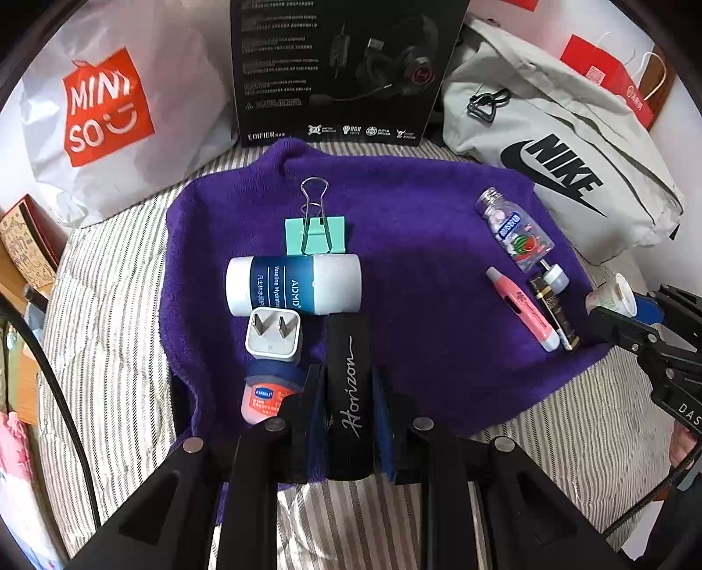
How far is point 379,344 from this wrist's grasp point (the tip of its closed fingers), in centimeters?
4.1

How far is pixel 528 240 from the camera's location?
190 millimetres

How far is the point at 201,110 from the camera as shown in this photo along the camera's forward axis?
16.7cm

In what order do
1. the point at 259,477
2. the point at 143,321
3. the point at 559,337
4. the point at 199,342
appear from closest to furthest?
the point at 259,477
the point at 199,342
the point at 143,321
the point at 559,337

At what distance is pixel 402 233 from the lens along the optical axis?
0.677ft

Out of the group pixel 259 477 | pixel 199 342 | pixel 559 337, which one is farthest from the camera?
pixel 559 337

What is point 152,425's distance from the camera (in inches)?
5.07

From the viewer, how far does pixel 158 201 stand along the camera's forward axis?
0.205 m

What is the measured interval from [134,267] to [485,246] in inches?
12.06

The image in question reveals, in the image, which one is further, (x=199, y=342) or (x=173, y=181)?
(x=173, y=181)

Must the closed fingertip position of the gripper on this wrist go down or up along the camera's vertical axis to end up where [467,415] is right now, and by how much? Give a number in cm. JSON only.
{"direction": "down", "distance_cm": 3.7}

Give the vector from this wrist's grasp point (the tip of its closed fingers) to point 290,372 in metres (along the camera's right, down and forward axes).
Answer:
(-0.029, 0.000, 0.004)

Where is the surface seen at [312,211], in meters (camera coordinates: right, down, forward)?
(-0.028, -0.074, 0.206)

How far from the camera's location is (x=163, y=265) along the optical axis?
178 millimetres

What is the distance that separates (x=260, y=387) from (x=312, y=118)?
256mm

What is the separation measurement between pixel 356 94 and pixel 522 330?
10.49 inches

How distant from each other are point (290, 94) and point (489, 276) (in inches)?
9.73

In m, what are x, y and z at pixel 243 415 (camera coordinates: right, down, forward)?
(-0.054, 0.058, 0.125)

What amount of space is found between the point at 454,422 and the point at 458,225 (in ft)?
0.541

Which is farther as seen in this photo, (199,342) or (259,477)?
(199,342)

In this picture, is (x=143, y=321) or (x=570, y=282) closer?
(x=143, y=321)

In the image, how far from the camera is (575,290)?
0.616ft

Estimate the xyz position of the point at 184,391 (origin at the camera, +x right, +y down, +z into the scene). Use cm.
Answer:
(-8.1, 4.4, 11.2)

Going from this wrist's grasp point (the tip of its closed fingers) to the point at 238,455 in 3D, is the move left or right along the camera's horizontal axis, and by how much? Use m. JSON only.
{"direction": "left", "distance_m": 0.030}

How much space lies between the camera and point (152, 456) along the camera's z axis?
11.9 cm

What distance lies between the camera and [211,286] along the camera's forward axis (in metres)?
0.163

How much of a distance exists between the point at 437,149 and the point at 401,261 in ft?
0.672
